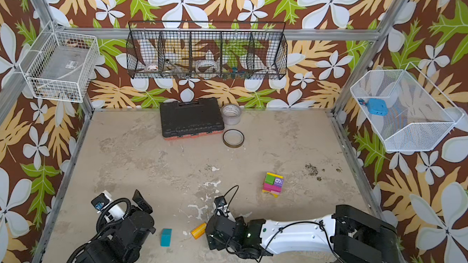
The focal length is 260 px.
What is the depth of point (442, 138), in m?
0.705
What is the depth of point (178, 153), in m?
1.073
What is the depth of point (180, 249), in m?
0.839
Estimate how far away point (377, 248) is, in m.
0.458
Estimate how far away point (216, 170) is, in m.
1.024
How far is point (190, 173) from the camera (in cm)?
101.2
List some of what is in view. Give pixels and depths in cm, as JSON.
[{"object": "teal wood block", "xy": [166, 236], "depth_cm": 86.2}, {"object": "yellow block", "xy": [274, 195], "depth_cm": 93.8}, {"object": "black wire basket", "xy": [161, 49], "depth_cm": 98.4}, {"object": "black tool case", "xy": [178, 119], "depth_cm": 113.9}, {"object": "blue object in basket", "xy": [378, 106], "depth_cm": 87.1}, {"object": "white tape roll in basket", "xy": [206, 66], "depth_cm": 100.7}]
